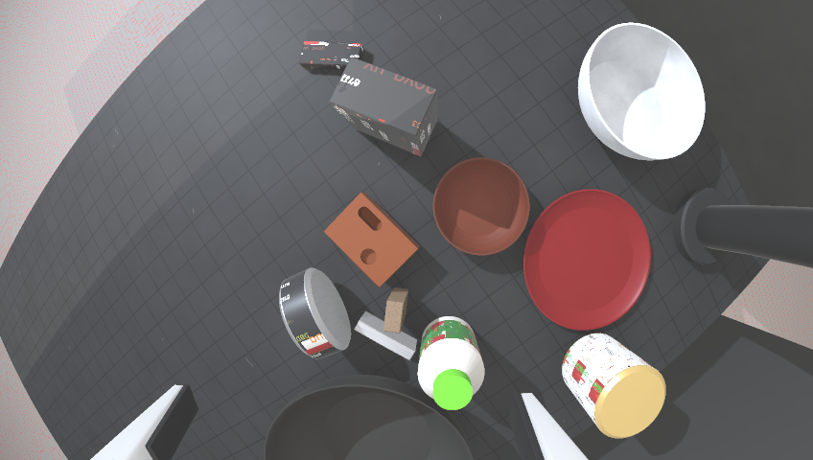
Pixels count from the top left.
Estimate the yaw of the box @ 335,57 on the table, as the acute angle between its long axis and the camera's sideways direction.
8 deg
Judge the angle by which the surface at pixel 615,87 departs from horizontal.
0 deg
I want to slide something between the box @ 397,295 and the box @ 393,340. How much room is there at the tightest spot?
1.1 centimetres
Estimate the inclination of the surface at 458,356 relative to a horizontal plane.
58 deg
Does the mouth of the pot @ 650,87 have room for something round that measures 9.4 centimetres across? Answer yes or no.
Yes
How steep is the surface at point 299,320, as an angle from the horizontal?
6 deg
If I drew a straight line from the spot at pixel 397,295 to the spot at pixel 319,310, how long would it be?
7.5 centimetres
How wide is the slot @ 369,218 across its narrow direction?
1.2 centimetres
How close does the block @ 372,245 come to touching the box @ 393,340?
3.7 centimetres
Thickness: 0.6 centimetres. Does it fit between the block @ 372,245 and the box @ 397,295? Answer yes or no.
Yes
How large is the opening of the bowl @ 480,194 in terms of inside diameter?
9.0 centimetres
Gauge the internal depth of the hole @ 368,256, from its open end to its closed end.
0.6 centimetres
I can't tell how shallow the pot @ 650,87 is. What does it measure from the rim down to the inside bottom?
6.2 centimetres
